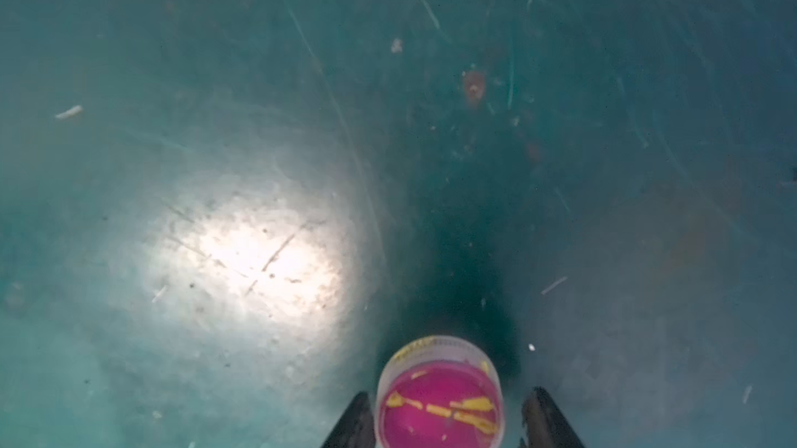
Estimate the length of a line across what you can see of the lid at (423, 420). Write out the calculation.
Actual size ≈ 2.9 cm
Edges: (377, 420), (503, 420)
Apparent size = 503 - 377 = 126 px
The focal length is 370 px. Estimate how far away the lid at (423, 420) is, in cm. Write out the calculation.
Distance from the camera = focal length * actual size / apparent size = 370 * 2.9 / 126 = 8.5 cm
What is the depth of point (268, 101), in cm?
8.5
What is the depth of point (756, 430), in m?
0.113
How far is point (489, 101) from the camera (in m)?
0.087
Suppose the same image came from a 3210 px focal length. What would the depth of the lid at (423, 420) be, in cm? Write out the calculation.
Distance from the camera = focal length * actual size / apparent size = 3210 * 2.9 / 126 = 73.9 cm
